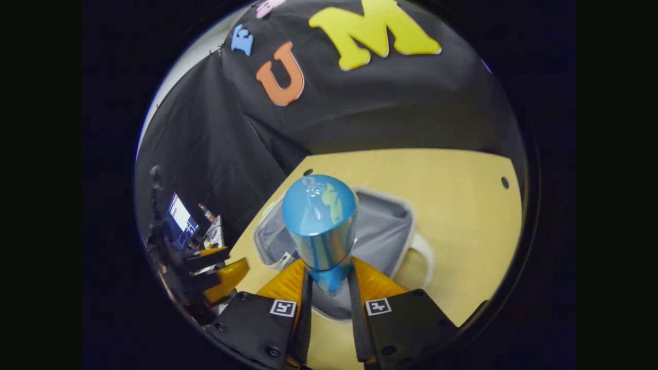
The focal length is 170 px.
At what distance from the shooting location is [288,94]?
53.7 centimetres

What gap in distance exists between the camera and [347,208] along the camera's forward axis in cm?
6.9

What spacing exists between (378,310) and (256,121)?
816 mm

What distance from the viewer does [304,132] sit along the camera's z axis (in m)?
0.68

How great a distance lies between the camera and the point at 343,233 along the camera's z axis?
0.232 feet

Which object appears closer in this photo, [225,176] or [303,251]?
[303,251]

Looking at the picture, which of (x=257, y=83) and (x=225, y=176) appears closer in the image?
(x=257, y=83)

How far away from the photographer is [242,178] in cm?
91.4

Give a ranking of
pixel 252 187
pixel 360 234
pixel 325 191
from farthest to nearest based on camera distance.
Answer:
pixel 252 187, pixel 360 234, pixel 325 191

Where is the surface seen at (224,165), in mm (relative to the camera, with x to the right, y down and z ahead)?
(-591, -234, 844)

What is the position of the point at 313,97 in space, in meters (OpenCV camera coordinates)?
(-0.047, -0.456, 0.548)

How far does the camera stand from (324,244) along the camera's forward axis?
0.07 metres

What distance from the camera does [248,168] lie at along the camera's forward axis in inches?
33.76

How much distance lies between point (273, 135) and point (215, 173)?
0.51m

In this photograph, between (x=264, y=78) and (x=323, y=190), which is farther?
(x=264, y=78)

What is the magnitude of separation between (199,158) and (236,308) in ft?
3.61

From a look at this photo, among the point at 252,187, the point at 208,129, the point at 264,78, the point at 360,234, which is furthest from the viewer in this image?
the point at 252,187

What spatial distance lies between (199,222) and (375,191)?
1.16 meters

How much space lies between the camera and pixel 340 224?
0.214ft

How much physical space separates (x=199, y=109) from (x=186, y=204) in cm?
70.2

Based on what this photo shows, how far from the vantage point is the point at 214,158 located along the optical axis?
804mm

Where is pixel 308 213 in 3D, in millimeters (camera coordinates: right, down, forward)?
(-7, 6, 68)

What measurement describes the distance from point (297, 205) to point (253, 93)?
0.75 metres
